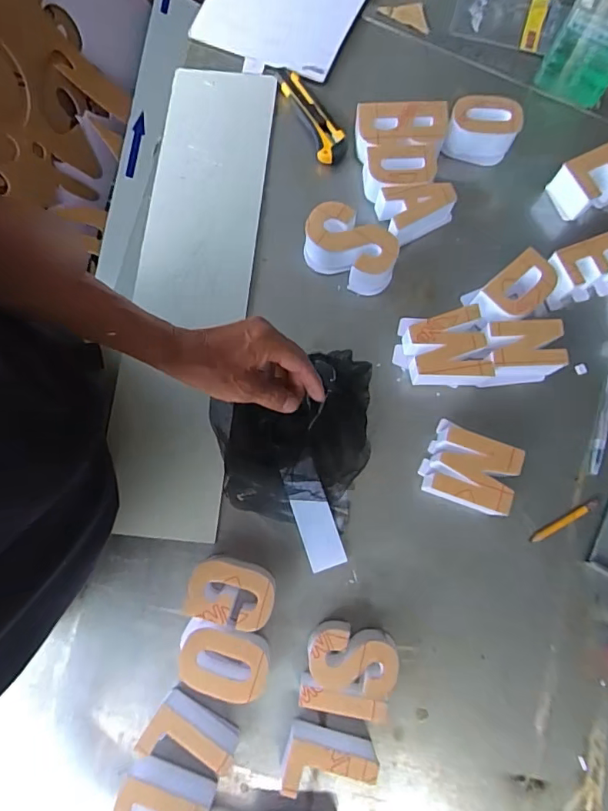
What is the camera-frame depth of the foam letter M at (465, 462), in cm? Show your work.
Edge pixels: (422, 460), (514, 494)
Physical span across the view: about 10.6 cm
Apparent span = sqrt((514 - 422)^2 + (494 - 460)^2) = 98 px
Focal length: about 490 px
Depth = focal length * physical span / apparent span = 490 * 10.6 / 98 = 53.0 cm
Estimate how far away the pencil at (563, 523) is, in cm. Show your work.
Edge pixels: (530, 541), (598, 499)
Physical span across the view: about 8.8 cm
Apparent span = sqrt((598 - 530)^2 + (541 - 499)^2) = 80 px
Depth = focal length * physical span / apparent span = 490 * 8.8 / 80 = 53.9 cm
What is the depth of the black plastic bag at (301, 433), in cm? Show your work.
Edge pixels: (338, 350), (339, 531)
Physical span across the view: about 19.9 cm
Apparent span = sqrt((339 - 338)^2 + (531 - 350)^2) = 181 px
Depth = focal length * physical span / apparent span = 490 * 19.9 / 181 = 53.9 cm
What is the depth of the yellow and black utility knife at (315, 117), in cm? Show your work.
Edge pixels: (283, 69), (335, 165)
Physical span across the view: about 14.3 cm
Apparent span = sqrt((335 - 283)^2 + (165 - 69)^2) = 109 px
Depth = focal length * physical span / apparent span = 490 * 14.3 / 109 = 64.3 cm
